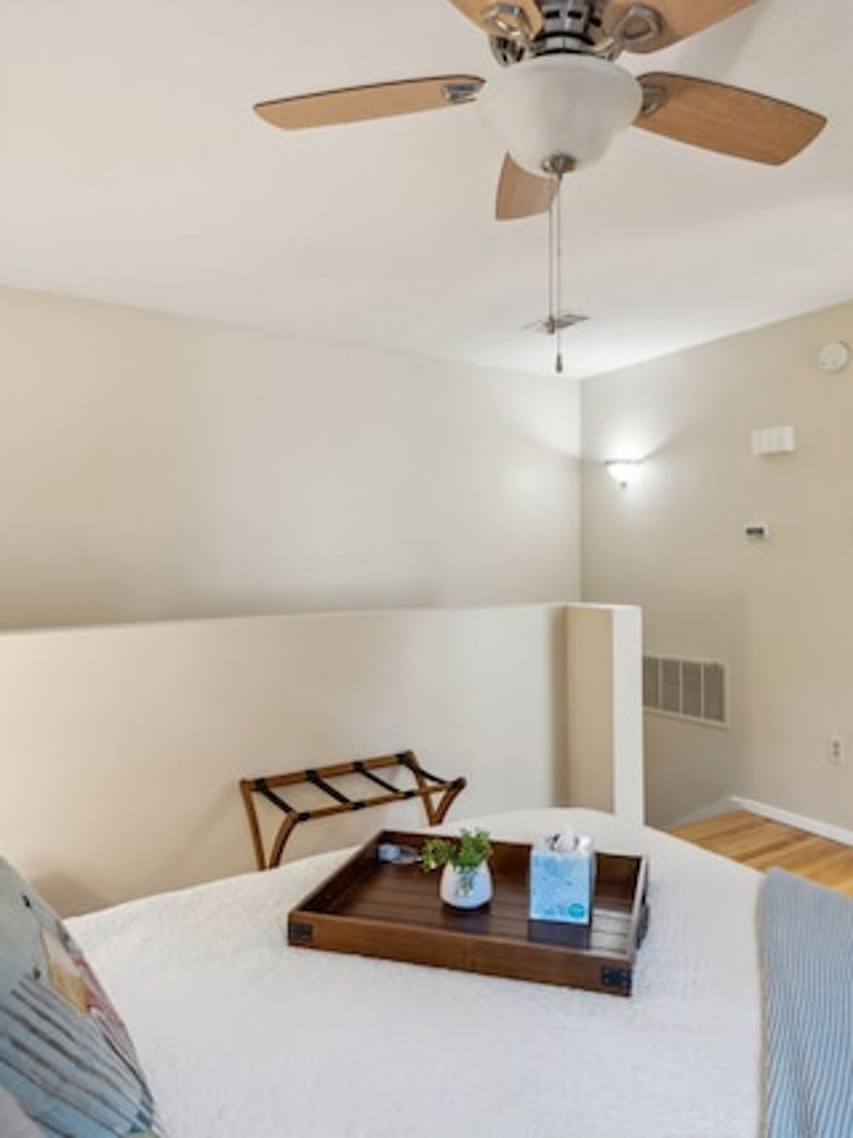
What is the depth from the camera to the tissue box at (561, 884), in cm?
145.9
